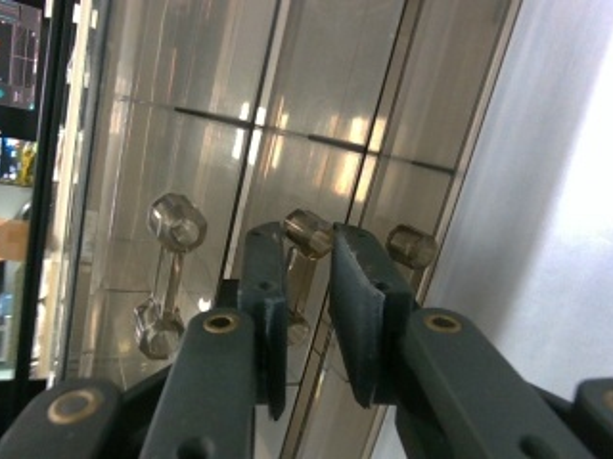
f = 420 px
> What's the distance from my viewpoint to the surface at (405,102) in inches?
4.6 inches
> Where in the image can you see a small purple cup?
Not in the image
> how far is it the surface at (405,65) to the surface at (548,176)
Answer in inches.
1.9 inches
